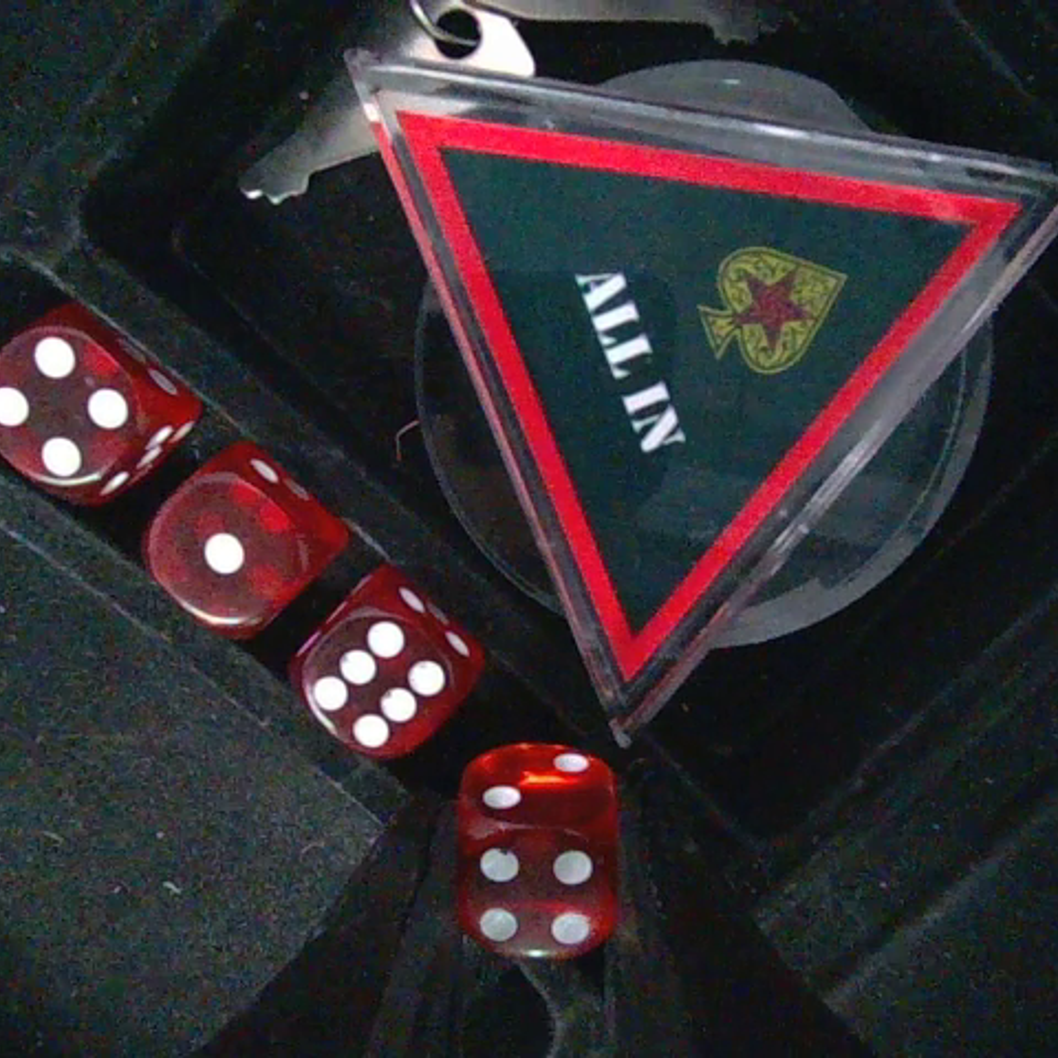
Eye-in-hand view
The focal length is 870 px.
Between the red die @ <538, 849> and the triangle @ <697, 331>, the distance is five centimetres.
